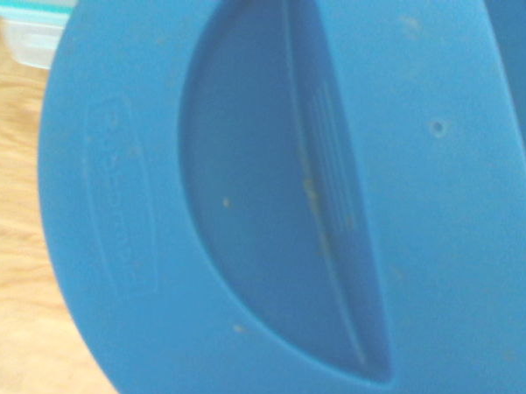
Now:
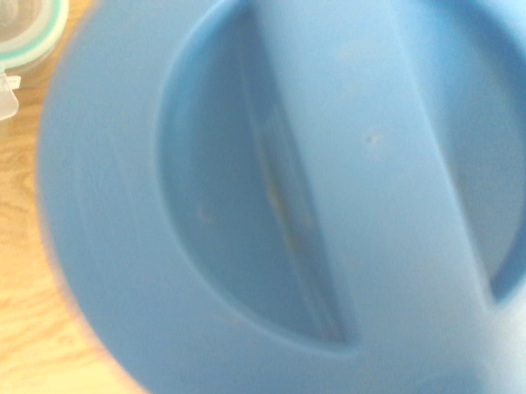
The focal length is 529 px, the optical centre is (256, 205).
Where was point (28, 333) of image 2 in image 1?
[35, 271]
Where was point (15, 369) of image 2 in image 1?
[12, 299]
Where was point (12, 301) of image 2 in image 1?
[33, 237]
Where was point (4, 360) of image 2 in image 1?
[6, 287]
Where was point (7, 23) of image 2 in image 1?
out of view
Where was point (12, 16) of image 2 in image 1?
out of view
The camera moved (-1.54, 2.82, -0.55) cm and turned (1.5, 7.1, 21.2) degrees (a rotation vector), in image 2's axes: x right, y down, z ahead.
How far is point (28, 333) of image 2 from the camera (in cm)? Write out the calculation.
Same point in image 1: (35, 271)
Lens distortion: small
With the camera's turn undone = (35, 271) rotated by (-1.5, -7.1, -21.2) degrees = (-1, 382)
Parallax in y = 382 - 333 = 49 px
Pixels from centre = 382 - 205 = 177 px
Depth = (focal length * move down - pixels from centre * move ahead) / parallax = (529 * 2.82 - 177 * (-0.55)) / 49 = (1491.78 - (-97.35)) / 49 = 1589.13 / 49 = 32.4 cm
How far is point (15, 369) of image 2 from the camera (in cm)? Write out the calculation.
Same point in image 1: (12, 299)
Lens distortion: small
With the camera's turn undone = (12, 299) rotated by (-1.5, -7.1, -21.2) degrees = (-15, 420)
Parallax in y = 420 - 369 = 51 px
Pixels from centre = 420 - 205 = 215 px
Depth = (focal length * move down - pixels from centre * move ahead) / parallax = (529 * 2.82 - 215 * (-0.55)) / 51 = (1491.78 - (-118.25)) / 51 = 1610.03 / 51 = 31.6 cm
